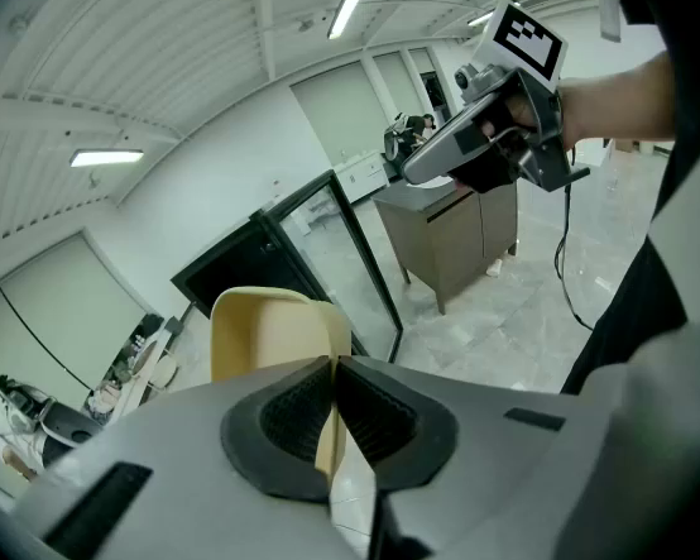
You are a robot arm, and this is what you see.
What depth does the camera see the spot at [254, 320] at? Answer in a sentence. The spot at [254, 320] is at a depth of 5.9 inches.
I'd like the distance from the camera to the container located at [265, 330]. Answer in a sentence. The camera is separated from the container located at [265, 330] by 5.8 inches.
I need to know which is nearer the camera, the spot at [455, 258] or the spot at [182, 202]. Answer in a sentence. Weighing the spot at [455, 258] against the spot at [182, 202] for camera distance, the nearer is the spot at [455, 258].
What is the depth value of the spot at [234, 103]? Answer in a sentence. The z-distance from the camera to the spot at [234, 103] is 83.4 inches.
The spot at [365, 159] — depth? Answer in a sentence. The camera sees the spot at [365, 159] at a depth of 125.0 inches.
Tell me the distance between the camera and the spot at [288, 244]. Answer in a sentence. Along the camera's viewing axis, the spot at [288, 244] is 19.0 inches out.
